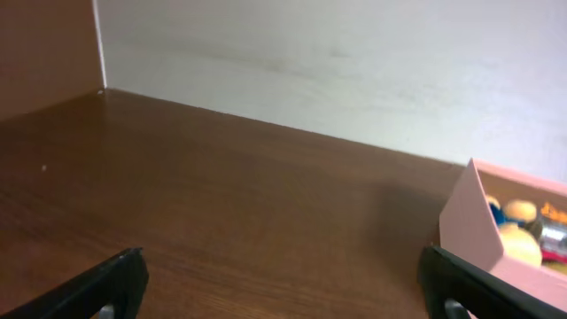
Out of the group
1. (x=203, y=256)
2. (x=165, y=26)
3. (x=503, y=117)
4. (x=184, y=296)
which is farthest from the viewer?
(x=165, y=26)

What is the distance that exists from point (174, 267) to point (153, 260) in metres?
0.023

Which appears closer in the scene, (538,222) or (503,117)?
(538,222)

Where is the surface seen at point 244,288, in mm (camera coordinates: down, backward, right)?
(125, -279, -39)

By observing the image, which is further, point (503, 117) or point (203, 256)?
point (503, 117)

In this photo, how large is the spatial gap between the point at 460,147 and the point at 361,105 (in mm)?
222

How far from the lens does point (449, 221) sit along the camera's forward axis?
373 millimetres

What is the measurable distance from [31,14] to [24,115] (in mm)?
174

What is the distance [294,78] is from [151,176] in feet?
1.103

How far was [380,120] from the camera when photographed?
0.595 meters

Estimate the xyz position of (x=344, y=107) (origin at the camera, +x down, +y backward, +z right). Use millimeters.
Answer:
(-109, -597, 123)

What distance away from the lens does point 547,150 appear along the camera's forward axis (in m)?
0.552

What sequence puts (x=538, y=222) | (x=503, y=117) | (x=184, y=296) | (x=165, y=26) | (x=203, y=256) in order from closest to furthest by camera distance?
(x=184, y=296), (x=203, y=256), (x=538, y=222), (x=503, y=117), (x=165, y=26)

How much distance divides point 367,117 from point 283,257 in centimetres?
38.1

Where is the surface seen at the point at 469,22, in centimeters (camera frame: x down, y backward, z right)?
(-23.5, -48.5, 31.6)

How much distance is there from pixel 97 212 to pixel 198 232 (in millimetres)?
123

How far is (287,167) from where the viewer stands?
487 mm

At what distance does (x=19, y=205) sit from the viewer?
32.7 centimetres

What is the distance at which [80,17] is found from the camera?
0.578 m

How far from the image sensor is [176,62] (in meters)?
0.625

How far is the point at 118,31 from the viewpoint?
2.030 ft

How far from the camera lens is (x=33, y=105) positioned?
1.732ft

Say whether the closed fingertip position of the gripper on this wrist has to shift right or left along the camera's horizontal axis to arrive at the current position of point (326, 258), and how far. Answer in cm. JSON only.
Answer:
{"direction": "right", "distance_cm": 4.8}

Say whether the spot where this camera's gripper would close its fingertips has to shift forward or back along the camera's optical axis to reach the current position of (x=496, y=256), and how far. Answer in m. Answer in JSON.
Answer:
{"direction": "forward", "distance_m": 0.129}

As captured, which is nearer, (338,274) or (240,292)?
(240,292)

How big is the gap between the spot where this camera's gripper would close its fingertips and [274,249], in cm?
24.2

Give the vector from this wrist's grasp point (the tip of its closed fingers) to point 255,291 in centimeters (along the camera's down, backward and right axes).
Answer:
(9.3, -18.3, -2.7)
